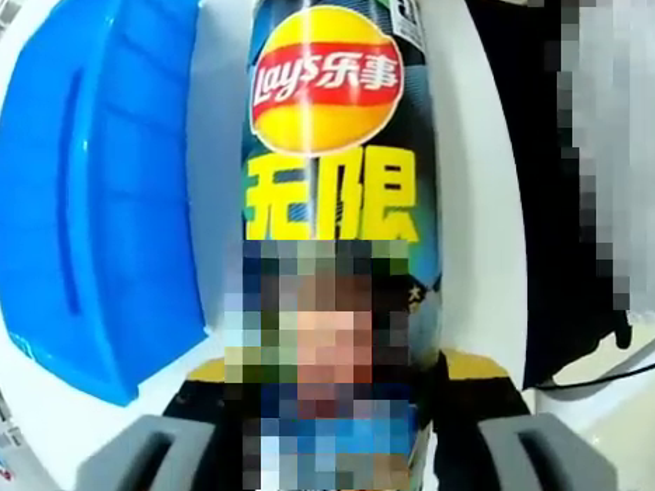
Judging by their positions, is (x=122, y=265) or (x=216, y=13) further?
(x=216, y=13)

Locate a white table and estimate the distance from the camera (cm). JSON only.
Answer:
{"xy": [477, 223], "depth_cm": 12.2}

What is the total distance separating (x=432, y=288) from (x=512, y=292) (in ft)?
0.250

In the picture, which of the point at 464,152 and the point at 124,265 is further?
the point at 464,152

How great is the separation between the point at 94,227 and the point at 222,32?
13.9 centimetres

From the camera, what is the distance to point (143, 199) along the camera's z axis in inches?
3.95

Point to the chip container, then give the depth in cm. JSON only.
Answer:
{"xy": [330, 223], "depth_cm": 6.8}

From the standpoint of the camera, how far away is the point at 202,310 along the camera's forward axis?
0.144 m

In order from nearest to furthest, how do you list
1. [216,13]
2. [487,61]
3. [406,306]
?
[406,306]
[487,61]
[216,13]

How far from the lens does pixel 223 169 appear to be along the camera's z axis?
0.463 feet

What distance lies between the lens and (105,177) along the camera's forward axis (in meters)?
0.077

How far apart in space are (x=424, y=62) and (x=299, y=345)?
0.087m

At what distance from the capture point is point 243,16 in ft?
0.438

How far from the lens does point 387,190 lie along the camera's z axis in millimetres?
68

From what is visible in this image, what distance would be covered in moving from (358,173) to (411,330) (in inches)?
1.66

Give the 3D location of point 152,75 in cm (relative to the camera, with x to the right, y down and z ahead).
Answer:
(-8.0, -7.2, 9.8)

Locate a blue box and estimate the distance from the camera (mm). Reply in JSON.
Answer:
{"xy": [98, 167], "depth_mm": 73}

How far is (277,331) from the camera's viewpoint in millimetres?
71

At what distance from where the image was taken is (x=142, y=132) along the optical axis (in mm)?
97

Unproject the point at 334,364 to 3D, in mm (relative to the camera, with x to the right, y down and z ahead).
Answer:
(1, 29, 68)
